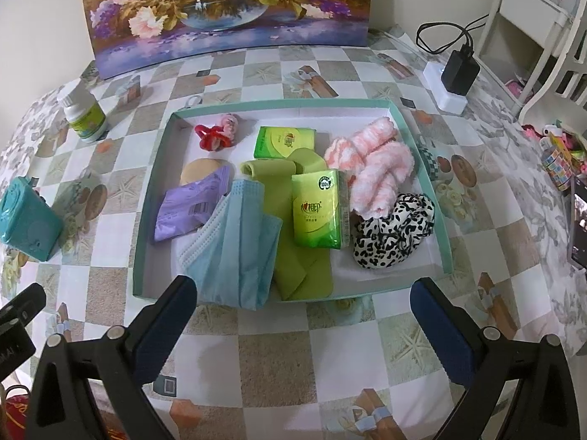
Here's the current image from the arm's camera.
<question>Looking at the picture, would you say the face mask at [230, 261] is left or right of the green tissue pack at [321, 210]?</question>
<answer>Left</answer>
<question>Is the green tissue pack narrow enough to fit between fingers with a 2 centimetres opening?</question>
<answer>No</answer>
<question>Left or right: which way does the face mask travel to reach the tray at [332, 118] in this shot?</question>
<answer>Right</answer>
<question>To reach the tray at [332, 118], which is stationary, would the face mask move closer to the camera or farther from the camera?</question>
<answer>Farther</answer>
